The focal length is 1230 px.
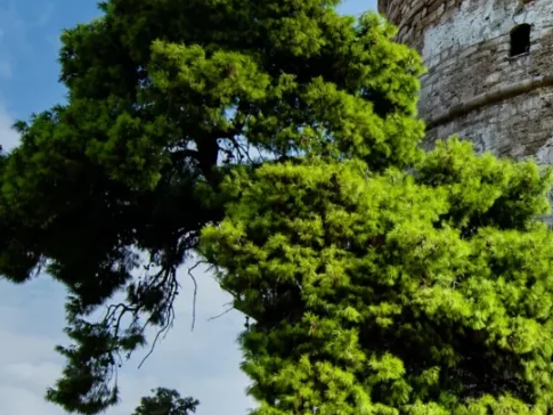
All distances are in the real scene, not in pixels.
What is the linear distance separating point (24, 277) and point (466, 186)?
4969mm

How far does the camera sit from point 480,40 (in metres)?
18.6

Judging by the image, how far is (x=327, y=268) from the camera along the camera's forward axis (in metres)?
11.5

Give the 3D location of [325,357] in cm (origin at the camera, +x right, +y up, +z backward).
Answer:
(44, -132, -1119)

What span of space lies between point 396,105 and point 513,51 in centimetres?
415

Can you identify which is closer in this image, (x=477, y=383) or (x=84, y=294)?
(x=477, y=383)

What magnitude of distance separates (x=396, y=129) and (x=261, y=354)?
12.0 feet

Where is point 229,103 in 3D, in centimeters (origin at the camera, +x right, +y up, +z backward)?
(-41, 108, -1361)

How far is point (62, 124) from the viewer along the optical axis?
13.9 metres

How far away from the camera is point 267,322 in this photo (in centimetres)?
1217

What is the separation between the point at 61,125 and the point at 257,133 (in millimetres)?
1941

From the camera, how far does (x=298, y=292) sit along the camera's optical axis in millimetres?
11945

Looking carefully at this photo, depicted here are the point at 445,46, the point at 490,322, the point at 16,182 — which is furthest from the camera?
the point at 445,46

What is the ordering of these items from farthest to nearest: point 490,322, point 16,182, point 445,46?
point 445,46
point 16,182
point 490,322

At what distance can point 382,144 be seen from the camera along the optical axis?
13.7 m

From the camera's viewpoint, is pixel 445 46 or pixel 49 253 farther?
pixel 445 46

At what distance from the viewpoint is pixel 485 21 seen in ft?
61.2

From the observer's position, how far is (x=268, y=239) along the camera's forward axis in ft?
38.4

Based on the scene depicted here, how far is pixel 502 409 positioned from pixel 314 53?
4710mm

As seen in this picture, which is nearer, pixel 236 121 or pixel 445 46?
pixel 236 121

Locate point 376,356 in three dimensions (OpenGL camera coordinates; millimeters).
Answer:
(905, -1348, -11449)

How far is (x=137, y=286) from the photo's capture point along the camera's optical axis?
1539 cm

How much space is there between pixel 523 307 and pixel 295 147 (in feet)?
10.2
